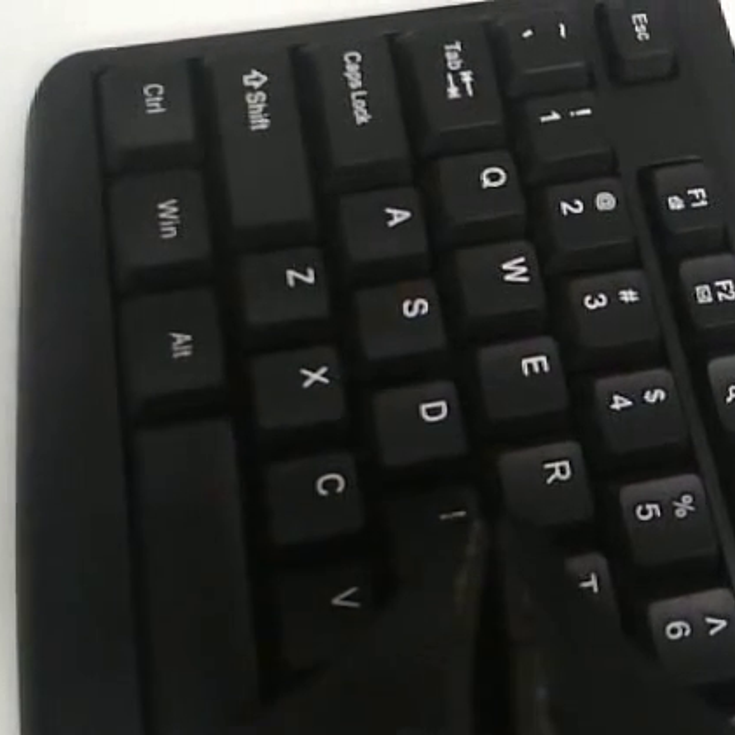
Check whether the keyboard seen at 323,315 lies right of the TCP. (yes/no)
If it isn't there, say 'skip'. no
